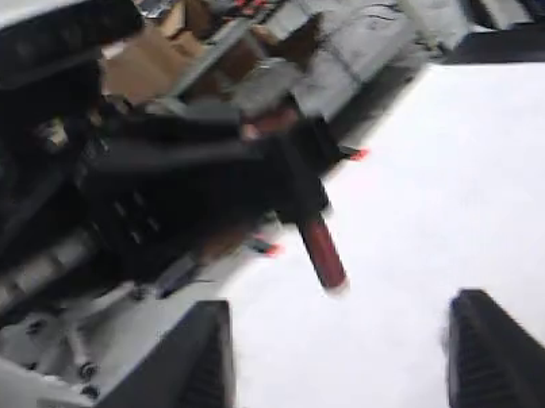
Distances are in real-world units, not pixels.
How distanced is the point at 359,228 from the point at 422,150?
0.431ft

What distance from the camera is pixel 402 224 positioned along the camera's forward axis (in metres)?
0.709

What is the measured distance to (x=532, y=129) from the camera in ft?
2.205

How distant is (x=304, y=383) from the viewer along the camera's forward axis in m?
0.628

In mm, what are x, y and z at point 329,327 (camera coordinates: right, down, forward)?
(57, 123, 665)

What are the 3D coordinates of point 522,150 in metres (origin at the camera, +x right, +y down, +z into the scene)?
(0.256, -0.054, 0.657)

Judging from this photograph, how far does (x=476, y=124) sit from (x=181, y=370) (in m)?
0.717

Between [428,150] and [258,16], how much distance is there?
1.855m

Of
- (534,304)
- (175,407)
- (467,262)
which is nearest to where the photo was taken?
(175,407)

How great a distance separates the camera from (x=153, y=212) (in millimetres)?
247

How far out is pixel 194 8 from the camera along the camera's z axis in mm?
2552

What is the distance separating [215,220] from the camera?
0.781ft

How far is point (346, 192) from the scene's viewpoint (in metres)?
0.858

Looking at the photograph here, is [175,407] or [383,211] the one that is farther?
[383,211]

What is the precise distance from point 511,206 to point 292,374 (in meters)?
0.263

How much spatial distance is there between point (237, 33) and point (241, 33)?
0.050ft

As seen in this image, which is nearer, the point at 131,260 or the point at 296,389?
the point at 131,260

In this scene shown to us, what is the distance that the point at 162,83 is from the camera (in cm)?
225.7

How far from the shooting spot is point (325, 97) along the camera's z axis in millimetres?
2744

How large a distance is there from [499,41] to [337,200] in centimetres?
33.1

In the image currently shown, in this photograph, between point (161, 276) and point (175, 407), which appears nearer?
point (175, 407)

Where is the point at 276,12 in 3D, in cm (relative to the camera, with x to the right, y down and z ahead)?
(1.5, -75.2, 257.7)

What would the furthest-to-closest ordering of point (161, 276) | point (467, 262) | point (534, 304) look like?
point (467, 262) > point (534, 304) > point (161, 276)
